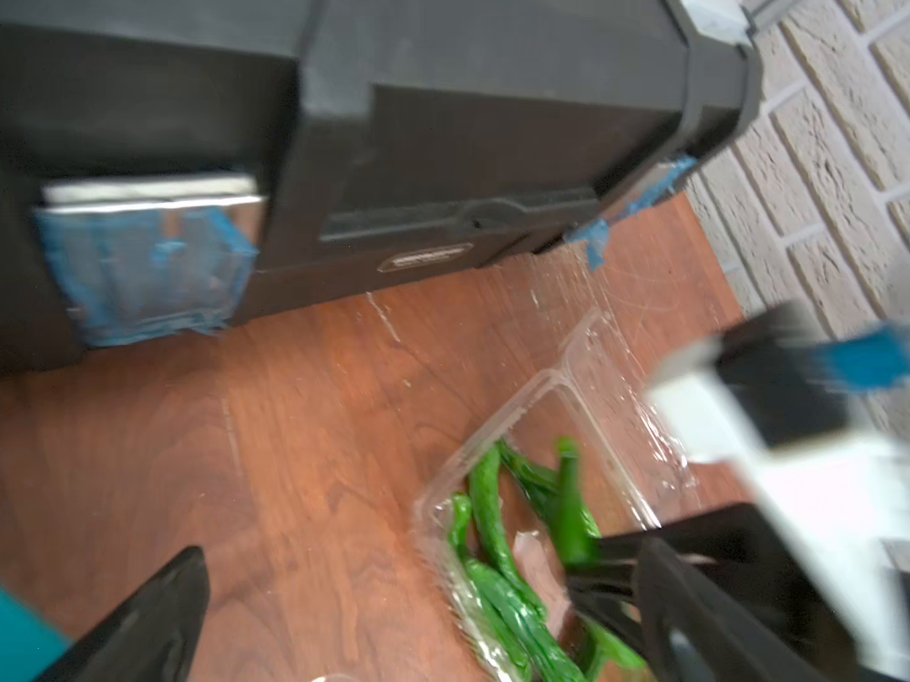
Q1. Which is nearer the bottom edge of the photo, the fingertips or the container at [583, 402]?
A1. the fingertips

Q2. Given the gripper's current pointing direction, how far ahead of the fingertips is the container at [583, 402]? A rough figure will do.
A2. about 8 in

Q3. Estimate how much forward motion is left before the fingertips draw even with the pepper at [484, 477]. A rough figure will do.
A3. about 5 in

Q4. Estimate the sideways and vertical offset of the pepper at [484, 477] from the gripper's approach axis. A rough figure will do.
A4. right: 1 in; down: 5 in

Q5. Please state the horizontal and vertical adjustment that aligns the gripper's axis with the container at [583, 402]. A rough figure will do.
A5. right: 5 in; down: 5 in

